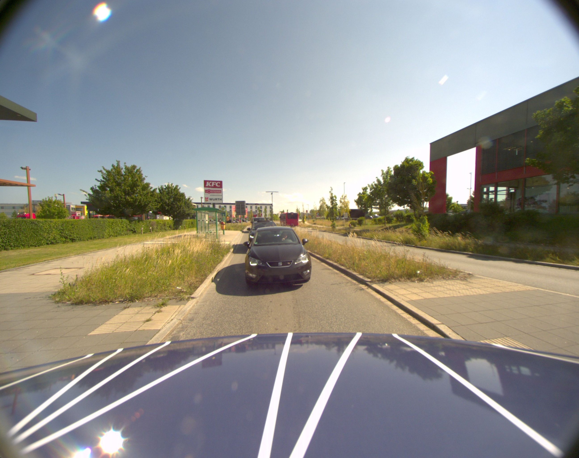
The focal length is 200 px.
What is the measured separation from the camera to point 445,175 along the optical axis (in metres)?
27.1

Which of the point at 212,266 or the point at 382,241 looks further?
the point at 382,241

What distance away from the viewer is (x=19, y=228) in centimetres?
950

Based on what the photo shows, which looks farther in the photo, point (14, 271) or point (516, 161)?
point (516, 161)

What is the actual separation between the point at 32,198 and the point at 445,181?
43388mm

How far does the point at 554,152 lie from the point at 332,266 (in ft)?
47.9

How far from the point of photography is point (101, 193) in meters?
16.9

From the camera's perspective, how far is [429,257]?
970 cm

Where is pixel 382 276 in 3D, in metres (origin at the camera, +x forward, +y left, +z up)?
(5.08, -2.29, -1.11)

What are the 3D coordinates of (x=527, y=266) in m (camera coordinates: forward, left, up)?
(7.50, -8.73, -1.28)

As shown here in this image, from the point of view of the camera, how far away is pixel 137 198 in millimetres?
17543

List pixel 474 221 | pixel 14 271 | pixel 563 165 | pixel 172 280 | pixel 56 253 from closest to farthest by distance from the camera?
pixel 172 280 → pixel 14 271 → pixel 56 253 → pixel 563 165 → pixel 474 221

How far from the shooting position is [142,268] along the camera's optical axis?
594 cm

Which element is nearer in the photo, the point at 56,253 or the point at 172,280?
the point at 172,280

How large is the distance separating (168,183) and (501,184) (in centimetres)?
4176

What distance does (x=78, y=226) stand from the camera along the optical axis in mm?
12542

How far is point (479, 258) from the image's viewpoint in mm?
9032

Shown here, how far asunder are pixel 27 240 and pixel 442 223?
2714 cm

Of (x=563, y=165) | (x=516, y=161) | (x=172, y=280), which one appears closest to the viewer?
(x=172, y=280)

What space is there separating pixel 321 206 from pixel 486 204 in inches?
1548

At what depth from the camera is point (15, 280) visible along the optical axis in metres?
5.52

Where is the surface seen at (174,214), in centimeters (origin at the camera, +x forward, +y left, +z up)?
(2734, 1562, 223)

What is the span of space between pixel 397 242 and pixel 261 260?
42.1ft
